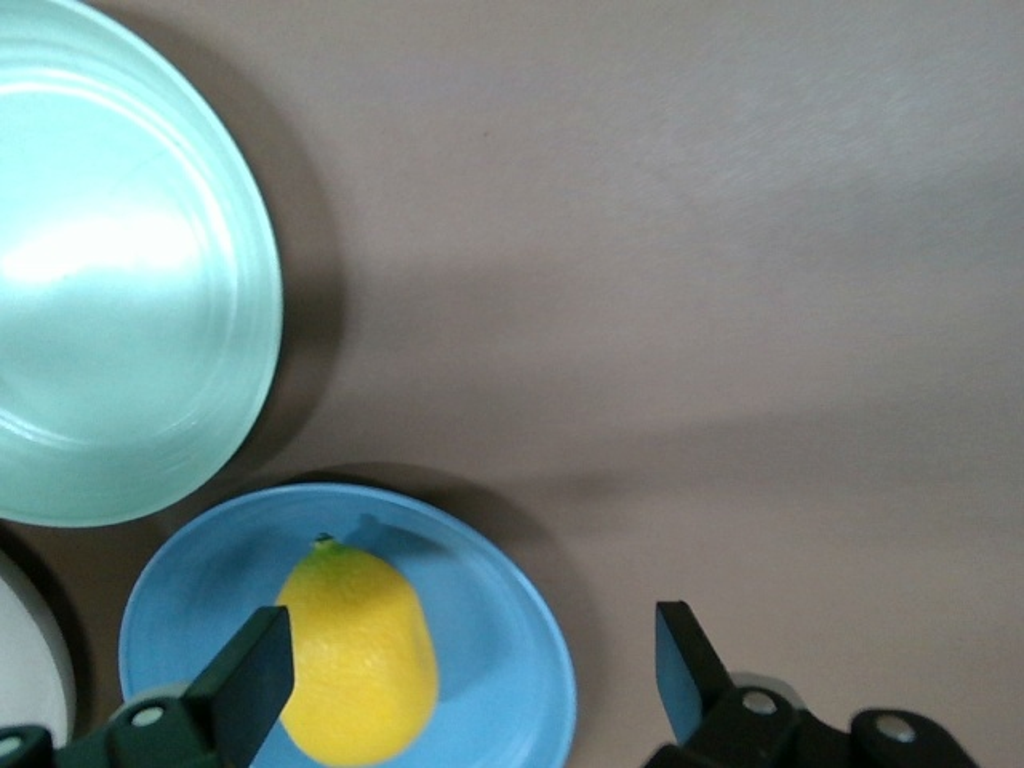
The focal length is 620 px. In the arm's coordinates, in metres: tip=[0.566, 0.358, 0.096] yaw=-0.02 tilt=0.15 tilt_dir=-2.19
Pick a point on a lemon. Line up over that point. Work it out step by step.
Lemon: at (359, 650)
Spot straight below the gripper: (507, 475)
Offset right in the image ≈ -0.051 m
Offset up in the image ≈ -0.049 m
Image right, in the arm's axes = (cos(yaw), sin(yaw)) = (cos(-0.02), sin(-0.02)) = (1.000, -0.020)
Image up, in the arm's axes = (-sin(yaw), cos(yaw)) = (0.020, 1.000)
Move = offset right × image right + offset up × image up = -0.051 × (1.000, -0.020) + (-0.049) × (0.020, 1.000) = (-0.052, -0.048) m
Target = tip + move = (0.566, 0.358) + (-0.052, -0.048) = (0.514, 0.310) m
Length of the move = √((-0.052)² + (-0.048)²) = 0.071 m
Already lined up (within 0.02 m)? 0.071 ≥ 0.02, so no
